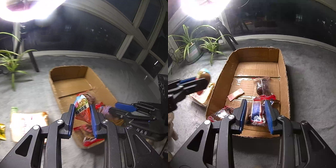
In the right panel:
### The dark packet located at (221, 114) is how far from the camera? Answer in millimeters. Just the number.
149

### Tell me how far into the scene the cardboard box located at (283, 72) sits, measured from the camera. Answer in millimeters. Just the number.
203

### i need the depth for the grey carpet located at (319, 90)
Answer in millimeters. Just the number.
195

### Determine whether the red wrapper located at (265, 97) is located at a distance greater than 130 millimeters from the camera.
Yep

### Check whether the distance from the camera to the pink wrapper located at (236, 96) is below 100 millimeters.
Nope

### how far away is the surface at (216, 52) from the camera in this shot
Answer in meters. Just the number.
0.412

